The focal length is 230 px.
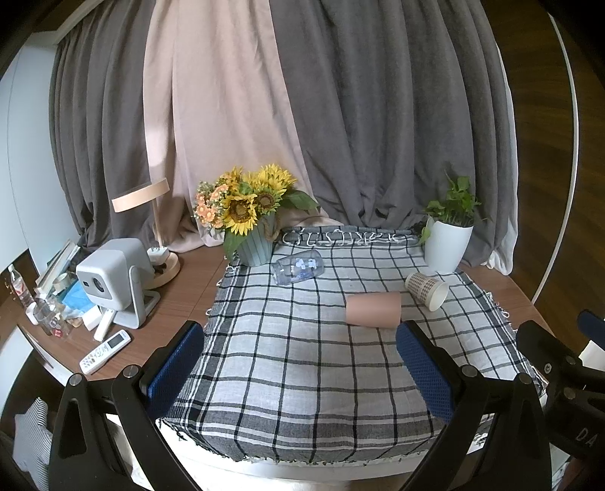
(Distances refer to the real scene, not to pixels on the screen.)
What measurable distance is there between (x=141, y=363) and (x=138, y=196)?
0.392 metres

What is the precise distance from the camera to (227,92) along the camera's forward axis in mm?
519

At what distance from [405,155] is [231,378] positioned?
671 mm

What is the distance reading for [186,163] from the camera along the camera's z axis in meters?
0.619

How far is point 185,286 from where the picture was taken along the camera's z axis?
595 millimetres

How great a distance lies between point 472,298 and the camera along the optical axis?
472 millimetres

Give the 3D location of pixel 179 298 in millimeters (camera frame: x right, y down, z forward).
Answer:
(-318, 112, 551)

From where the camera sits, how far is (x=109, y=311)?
0.454 m

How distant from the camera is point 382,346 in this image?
0.398 metres

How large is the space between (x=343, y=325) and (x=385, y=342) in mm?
93

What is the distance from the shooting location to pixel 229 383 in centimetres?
34.3

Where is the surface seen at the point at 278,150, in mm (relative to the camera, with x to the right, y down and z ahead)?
(-63, -307, 618)

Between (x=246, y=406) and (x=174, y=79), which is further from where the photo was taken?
(x=174, y=79)

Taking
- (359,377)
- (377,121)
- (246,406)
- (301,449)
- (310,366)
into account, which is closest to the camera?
(301,449)

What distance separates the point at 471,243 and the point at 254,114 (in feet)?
2.509

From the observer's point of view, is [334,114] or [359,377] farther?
[334,114]

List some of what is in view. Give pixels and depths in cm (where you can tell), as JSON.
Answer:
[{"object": "wooden table", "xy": [182, 302], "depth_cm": 53.6}, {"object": "sunflower pot", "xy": [255, 247], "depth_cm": 62.7}, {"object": "white plant pot", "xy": [446, 246], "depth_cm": 53.2}, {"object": "checked cloth", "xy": [287, 363], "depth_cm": 38.2}, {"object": "projector", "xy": [114, 280], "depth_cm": 37.1}, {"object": "clear glass cup", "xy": [299, 267]}]

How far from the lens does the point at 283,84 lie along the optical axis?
0.556m
